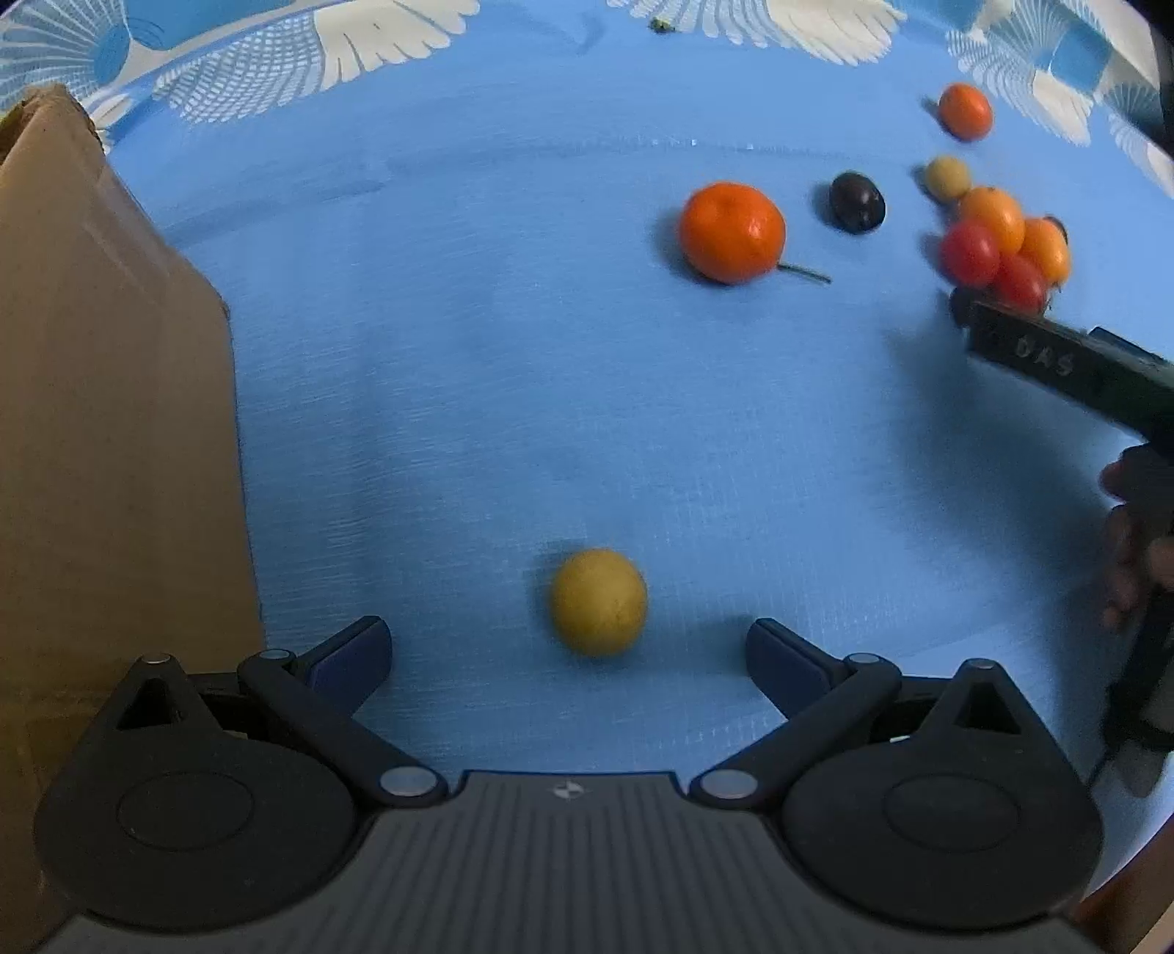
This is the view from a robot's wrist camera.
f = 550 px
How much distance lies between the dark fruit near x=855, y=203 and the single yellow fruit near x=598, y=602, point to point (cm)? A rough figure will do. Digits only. 19
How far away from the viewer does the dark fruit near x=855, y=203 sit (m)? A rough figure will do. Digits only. 0.18
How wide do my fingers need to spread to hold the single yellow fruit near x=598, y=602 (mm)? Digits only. 27
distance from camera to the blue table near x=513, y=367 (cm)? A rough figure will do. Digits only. 18
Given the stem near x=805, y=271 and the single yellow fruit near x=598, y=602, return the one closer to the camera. single yellow fruit
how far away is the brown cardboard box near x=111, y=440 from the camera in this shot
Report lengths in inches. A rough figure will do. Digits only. 4
